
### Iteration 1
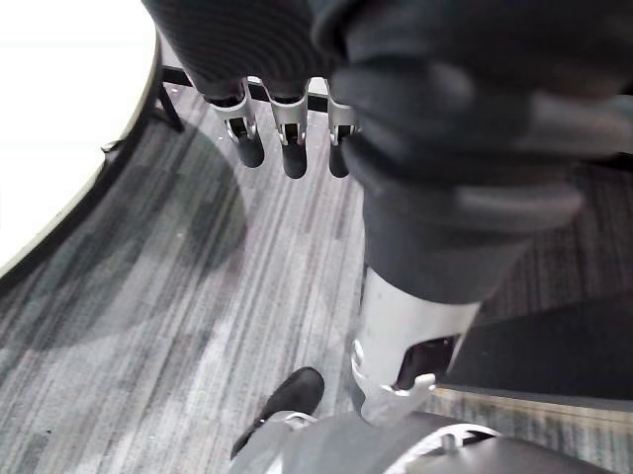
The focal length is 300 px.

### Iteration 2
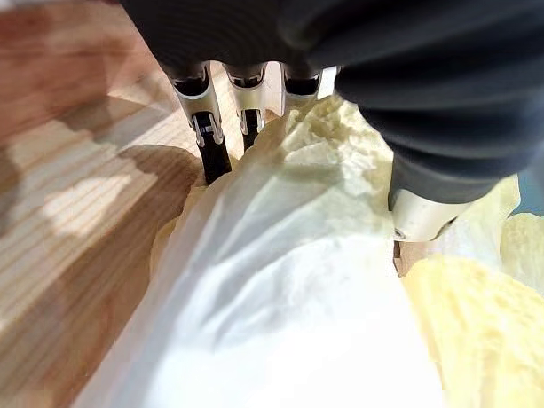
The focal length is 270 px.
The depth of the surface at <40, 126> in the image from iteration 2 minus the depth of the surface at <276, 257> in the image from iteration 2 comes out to 70 millimetres.
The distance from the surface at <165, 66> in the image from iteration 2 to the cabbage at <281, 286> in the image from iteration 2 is 87 millimetres.
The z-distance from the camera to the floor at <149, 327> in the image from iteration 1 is 554 millimetres.
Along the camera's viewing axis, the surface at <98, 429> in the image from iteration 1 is 492 millimetres out.
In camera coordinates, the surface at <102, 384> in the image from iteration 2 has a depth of 83 millimetres.
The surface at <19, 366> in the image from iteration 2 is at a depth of 104 millimetres.
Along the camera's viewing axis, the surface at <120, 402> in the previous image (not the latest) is 508 millimetres out.
